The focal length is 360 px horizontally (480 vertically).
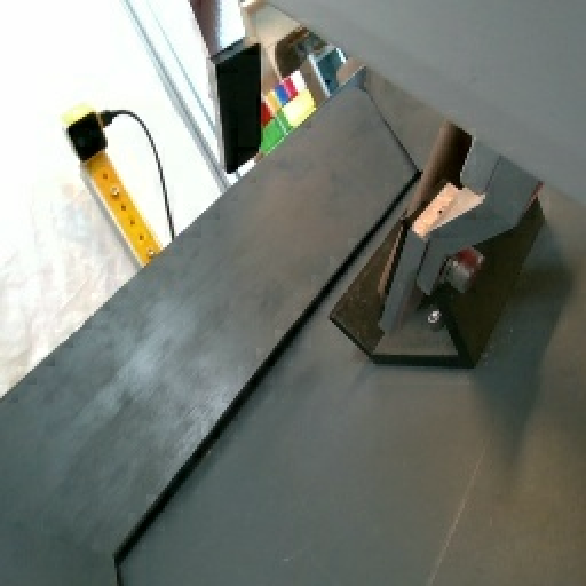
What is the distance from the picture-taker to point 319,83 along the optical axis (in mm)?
2910

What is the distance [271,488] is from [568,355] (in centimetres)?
17.9

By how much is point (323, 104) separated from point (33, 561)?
0.599 m

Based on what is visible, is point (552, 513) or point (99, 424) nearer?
point (552, 513)

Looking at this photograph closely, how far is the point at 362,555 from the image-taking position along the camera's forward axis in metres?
0.163

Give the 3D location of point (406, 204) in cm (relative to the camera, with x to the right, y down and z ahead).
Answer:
(16.2, -9.2, 48.2)

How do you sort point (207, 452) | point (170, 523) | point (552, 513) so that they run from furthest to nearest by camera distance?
point (207, 452) > point (170, 523) > point (552, 513)

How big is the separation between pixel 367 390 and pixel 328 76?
9.995 ft

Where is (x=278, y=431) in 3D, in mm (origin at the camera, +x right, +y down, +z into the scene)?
(-6, 83, 290)

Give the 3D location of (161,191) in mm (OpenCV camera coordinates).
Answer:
(-201, -126, 577)

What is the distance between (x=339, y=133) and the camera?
582 mm

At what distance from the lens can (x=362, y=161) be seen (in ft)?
1.788

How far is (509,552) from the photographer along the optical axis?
0.415ft

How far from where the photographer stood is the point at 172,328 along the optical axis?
0.413m

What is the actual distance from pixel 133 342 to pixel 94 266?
0.188m

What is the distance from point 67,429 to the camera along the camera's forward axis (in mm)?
359

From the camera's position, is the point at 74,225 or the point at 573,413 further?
the point at 74,225

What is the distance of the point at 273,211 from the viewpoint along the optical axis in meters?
0.500

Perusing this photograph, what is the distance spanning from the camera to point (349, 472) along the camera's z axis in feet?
0.676

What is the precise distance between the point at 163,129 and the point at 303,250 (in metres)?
0.297

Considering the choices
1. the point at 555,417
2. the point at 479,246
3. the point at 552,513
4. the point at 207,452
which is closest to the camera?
the point at 552,513

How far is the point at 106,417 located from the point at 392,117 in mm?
520
